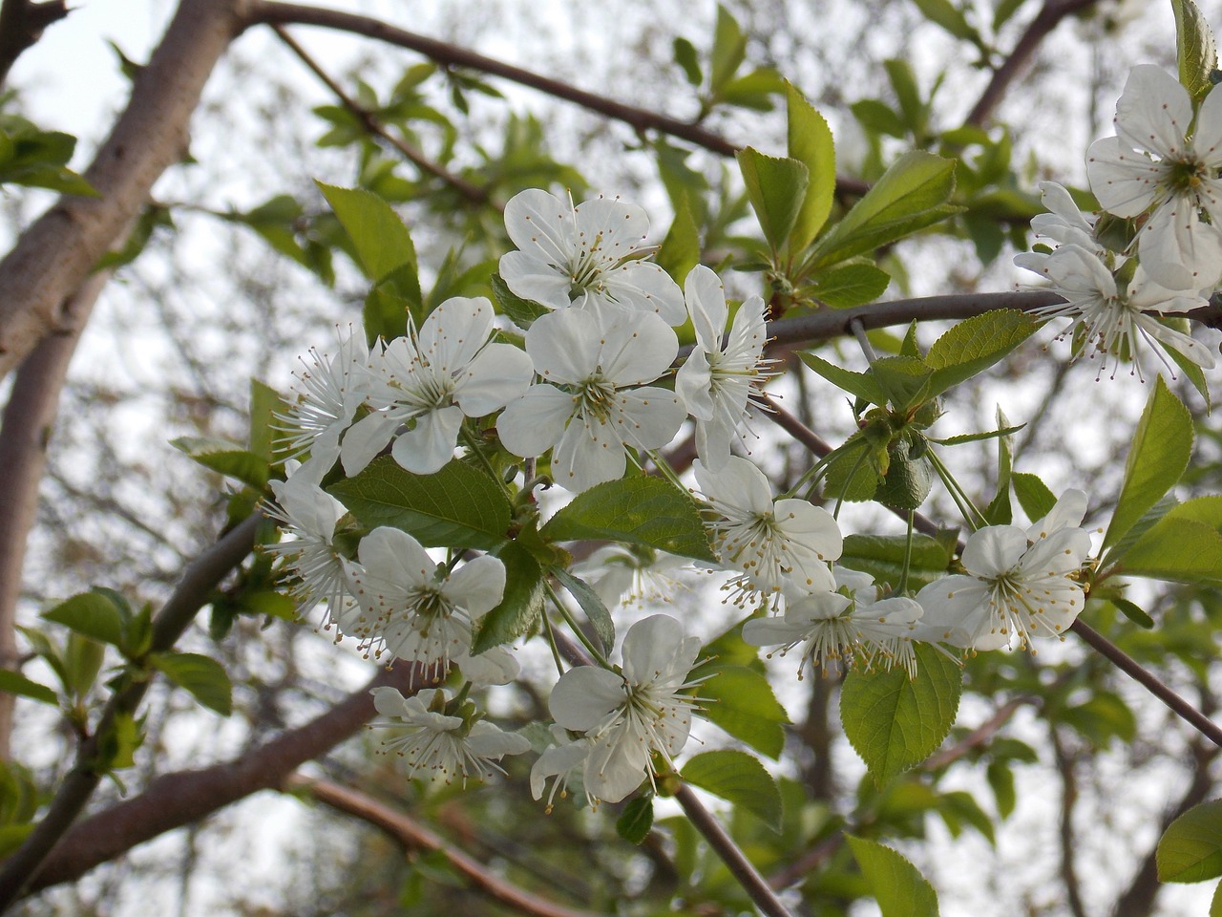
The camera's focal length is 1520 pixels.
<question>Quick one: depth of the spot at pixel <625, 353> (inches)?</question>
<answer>8.7 in</answer>
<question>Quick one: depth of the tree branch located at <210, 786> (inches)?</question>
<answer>14.3 in</answer>
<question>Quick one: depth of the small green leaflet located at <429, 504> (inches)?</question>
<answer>8.5 in</answer>
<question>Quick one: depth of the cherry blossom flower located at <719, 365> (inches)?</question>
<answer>9.6 in</answer>
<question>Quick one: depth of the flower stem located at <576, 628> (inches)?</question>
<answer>9.2 in</answer>
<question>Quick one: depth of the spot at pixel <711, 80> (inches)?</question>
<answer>18.0 in</answer>
